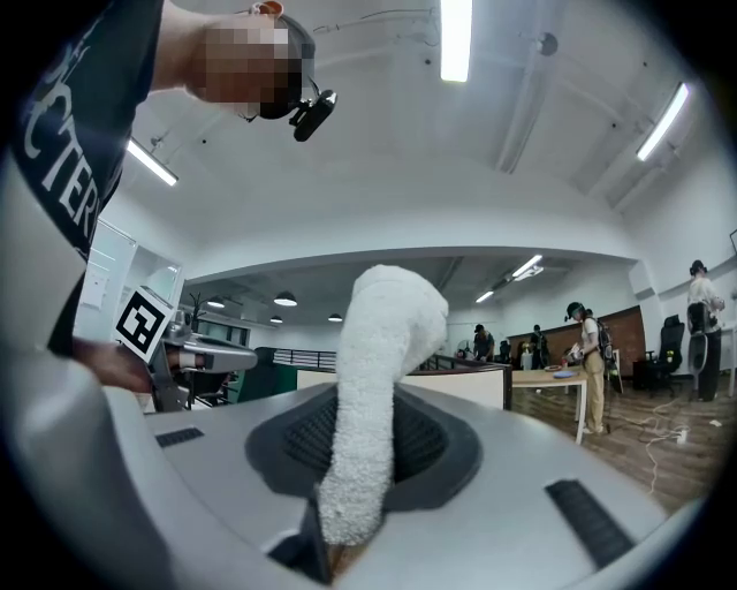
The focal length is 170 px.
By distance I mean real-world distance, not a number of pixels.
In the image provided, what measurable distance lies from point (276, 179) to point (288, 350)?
20.851 ft

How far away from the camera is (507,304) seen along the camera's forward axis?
18.658 ft

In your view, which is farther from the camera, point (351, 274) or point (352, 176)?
point (351, 274)

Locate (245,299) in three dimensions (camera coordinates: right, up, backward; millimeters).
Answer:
(-4217, -178, -5213)

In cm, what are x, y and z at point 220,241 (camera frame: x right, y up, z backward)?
(-245.2, 86.4, -228.6)

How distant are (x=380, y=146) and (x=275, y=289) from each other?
231.41 inches

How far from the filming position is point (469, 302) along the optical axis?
6342 mm

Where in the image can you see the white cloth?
(374, 379)

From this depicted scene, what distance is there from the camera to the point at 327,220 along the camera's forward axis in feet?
6.39

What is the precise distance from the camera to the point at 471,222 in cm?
165.5

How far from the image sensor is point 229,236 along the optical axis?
2.26 meters

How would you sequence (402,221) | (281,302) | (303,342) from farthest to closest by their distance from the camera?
(303,342) → (281,302) → (402,221)

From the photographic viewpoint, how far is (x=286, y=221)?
207.1cm

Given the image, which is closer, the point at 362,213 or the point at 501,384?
the point at 501,384

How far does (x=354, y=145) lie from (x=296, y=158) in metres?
0.89

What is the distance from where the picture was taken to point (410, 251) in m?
1.74

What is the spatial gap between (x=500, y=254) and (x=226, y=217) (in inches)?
164.32

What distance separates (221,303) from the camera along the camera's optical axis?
13.902 feet
